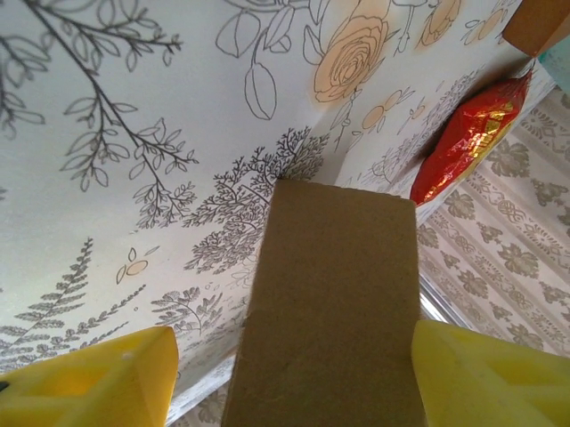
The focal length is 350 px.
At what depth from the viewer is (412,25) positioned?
4.03 inches

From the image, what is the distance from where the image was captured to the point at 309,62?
0.281 ft

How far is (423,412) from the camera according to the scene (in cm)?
9.1

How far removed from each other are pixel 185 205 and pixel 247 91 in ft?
0.127

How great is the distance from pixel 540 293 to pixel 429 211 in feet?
0.758

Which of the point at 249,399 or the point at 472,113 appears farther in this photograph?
the point at 472,113

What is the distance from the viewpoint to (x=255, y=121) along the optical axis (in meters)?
0.091

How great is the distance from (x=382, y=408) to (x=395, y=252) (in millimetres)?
46

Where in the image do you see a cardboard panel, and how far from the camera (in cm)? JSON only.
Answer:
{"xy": [335, 302], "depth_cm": 10.3}

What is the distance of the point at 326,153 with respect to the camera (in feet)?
0.442

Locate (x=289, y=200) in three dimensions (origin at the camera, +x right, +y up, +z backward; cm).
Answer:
(0.1, 0.5, -12.0)

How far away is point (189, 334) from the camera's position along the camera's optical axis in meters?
0.218

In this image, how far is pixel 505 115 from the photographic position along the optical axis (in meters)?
0.189

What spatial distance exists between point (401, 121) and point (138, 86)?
0.423 ft

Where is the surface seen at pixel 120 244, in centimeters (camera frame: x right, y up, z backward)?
(-4.6, -0.8, -9.5)

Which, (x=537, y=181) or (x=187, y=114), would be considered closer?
(x=187, y=114)

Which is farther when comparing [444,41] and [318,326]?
[444,41]

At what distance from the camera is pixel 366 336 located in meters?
0.099
